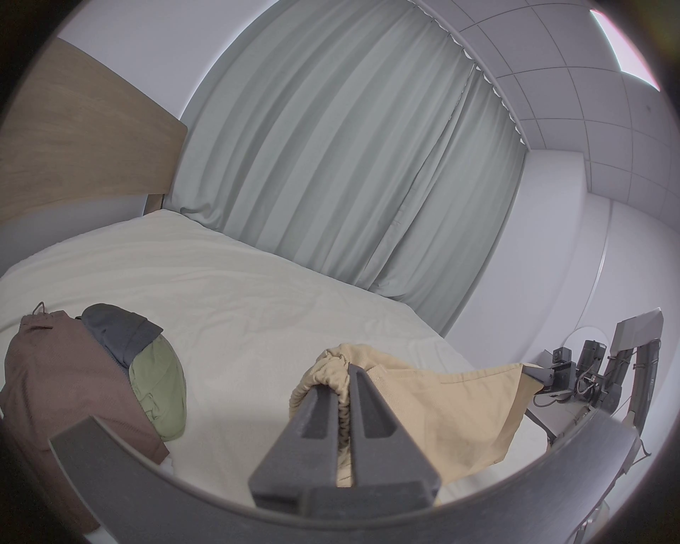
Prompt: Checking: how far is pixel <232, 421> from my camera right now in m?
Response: 0.21 m

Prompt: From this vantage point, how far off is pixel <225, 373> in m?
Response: 0.28 m

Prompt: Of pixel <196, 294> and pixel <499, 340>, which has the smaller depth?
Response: pixel <196, 294>

